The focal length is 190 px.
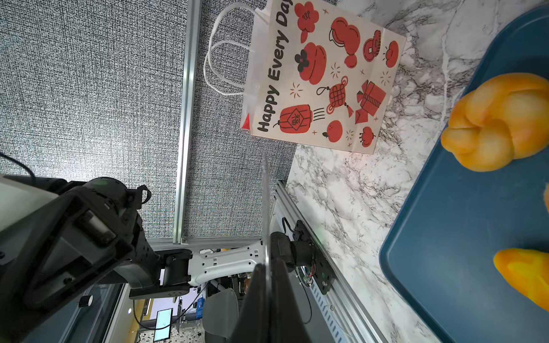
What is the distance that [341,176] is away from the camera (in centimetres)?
47.9

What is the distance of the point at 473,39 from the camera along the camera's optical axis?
26.5cm

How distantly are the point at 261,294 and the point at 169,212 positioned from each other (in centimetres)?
76.9

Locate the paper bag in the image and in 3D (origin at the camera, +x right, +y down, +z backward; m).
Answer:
(320,77), at (0.088, -0.136, -0.316)

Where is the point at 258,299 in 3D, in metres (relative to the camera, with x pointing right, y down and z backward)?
(-0.003, 0.046, -0.071)

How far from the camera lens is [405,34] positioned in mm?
356

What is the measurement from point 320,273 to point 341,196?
0.202 m

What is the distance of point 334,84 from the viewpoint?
328 mm

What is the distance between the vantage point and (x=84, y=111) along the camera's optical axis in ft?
1.784

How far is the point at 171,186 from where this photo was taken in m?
0.697

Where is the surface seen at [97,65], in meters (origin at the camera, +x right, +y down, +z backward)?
(-0.456, -0.251, -0.513)

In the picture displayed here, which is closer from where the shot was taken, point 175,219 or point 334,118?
point 334,118

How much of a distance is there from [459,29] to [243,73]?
1.665 feet

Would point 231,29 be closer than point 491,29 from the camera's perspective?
No

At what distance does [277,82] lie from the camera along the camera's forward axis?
0.295 m

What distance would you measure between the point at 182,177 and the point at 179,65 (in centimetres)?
33.1

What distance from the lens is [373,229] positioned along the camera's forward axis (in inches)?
15.02

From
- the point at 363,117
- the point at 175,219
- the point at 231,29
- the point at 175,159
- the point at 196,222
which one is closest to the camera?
the point at 363,117
